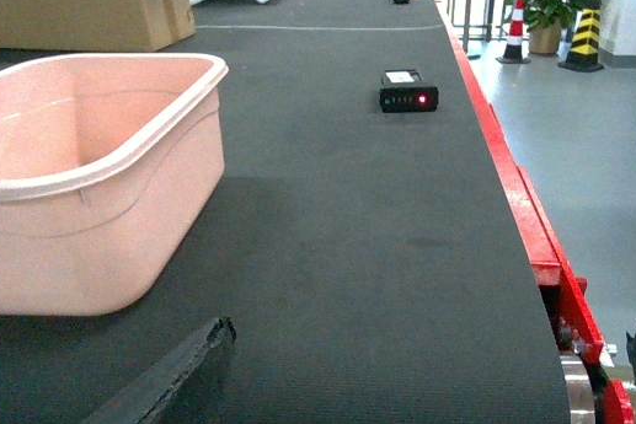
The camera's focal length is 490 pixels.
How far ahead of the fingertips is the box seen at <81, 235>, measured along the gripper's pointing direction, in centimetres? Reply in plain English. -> Along the tool axis, the box seen at <81, 235> sits beyond the tool tip by 21.2 cm.
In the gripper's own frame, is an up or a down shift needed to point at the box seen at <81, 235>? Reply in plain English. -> In the gripper's frame, pointing straight at the box seen at <81, 235> requires the gripper to move down.
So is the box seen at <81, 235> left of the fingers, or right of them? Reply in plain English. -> In this image, the box seen at <81, 235> sits on the gripper's left.
